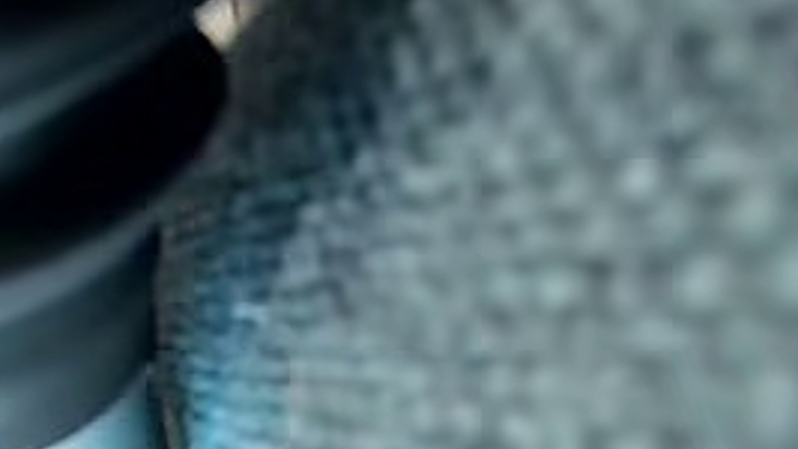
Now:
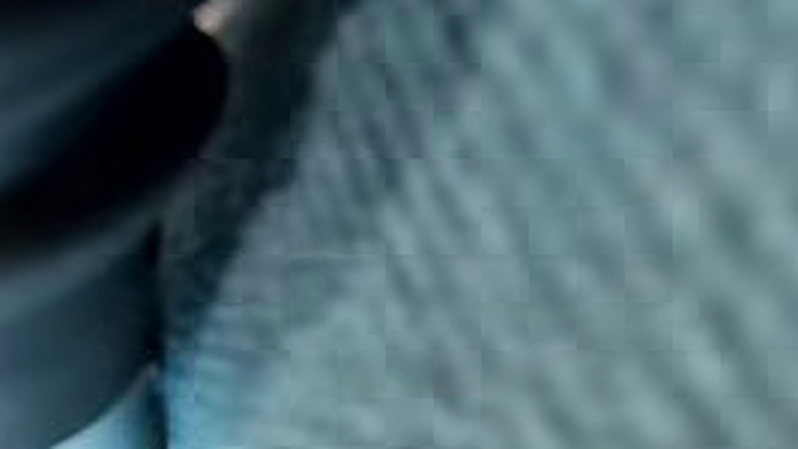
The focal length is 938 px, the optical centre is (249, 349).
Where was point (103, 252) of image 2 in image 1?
on the gripper
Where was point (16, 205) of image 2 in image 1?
on the gripper
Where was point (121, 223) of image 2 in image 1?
on the gripper
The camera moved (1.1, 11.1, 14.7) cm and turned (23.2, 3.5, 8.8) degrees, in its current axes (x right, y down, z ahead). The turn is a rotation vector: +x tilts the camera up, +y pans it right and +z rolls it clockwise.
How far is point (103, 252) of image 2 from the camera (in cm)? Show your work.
Match in image 1: it moves with the camera, so can't triangulate
Depth by eye ≈ 7.3 cm
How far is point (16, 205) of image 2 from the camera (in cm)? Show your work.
Match in image 1: it moves with the camera, so can't triangulate
Depth by eye ≈ 6.8 cm
